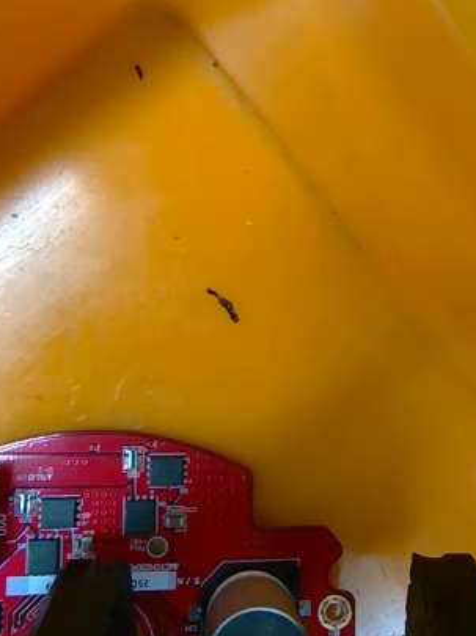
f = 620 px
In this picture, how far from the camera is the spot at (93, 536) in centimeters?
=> Roughly 10.9cm
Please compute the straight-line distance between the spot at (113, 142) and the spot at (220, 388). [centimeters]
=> Roughly 4.7cm
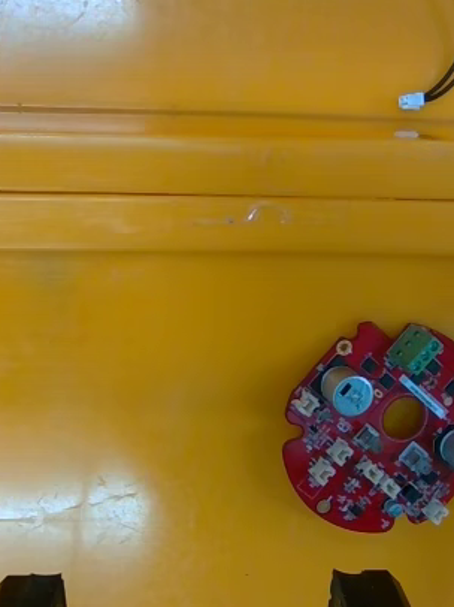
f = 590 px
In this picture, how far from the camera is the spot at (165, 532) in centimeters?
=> Roughly 26.4cm
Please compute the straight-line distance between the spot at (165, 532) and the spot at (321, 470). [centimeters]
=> Roughly 7.9cm
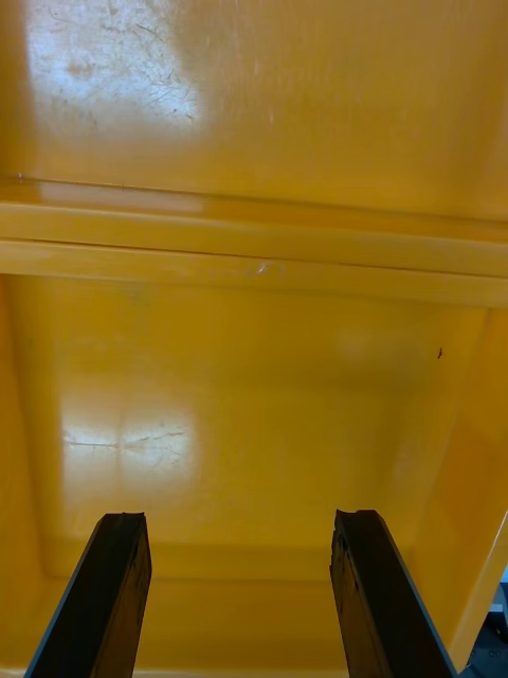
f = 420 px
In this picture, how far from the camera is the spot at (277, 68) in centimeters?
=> Roughly 21.1cm
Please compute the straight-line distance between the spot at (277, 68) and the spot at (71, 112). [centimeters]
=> Roughly 11.0cm
